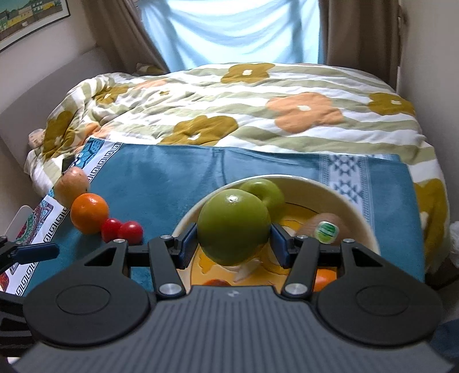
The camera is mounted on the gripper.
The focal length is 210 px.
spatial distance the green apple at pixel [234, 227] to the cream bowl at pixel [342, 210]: 14 cm.
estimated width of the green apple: 5 cm.
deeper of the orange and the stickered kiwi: The stickered kiwi.
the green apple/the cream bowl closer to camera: The green apple.
